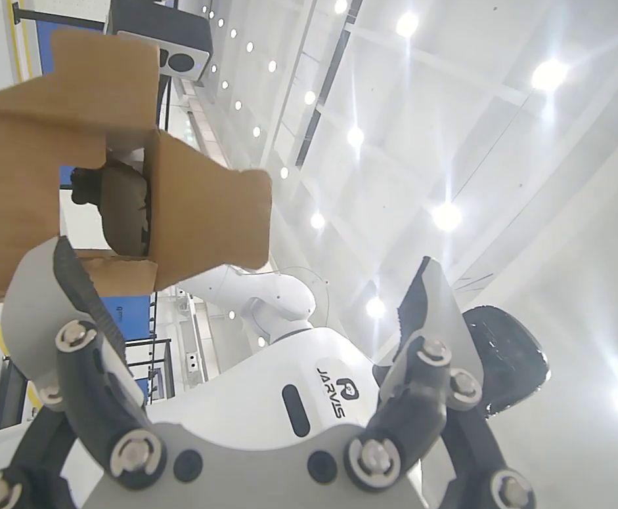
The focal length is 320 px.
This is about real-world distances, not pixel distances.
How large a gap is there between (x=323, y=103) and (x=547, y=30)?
3.304 meters

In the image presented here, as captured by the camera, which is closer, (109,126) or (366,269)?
(109,126)

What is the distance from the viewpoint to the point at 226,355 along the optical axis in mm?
5403

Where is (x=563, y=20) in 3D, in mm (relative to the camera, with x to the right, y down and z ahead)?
(2689, -2451, 3362)

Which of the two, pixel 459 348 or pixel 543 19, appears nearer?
pixel 459 348

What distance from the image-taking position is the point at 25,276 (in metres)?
0.078

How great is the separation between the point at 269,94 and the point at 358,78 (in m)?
2.401

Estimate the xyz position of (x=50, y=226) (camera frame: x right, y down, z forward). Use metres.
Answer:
(-0.108, -0.012, 0.115)

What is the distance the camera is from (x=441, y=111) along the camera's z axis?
4334 millimetres

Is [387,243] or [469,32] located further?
[387,243]

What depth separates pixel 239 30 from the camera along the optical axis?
7.031m

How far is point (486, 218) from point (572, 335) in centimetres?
155.9

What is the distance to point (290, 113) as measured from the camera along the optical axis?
6387 mm

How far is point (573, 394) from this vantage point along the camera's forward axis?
133.03 inches

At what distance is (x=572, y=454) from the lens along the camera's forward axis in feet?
10.867

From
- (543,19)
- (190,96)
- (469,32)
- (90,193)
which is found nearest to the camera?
(90,193)

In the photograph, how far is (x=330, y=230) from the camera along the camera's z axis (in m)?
5.834

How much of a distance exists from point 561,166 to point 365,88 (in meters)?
2.855

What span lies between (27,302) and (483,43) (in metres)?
5.039

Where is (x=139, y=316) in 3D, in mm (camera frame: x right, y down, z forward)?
(-2046, 763, 3567)

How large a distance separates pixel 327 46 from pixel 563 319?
527.8 cm

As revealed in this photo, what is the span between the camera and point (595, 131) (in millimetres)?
3485

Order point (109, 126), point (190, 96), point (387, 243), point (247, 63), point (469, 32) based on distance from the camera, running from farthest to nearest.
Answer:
point (190, 96) → point (247, 63) → point (387, 243) → point (469, 32) → point (109, 126)
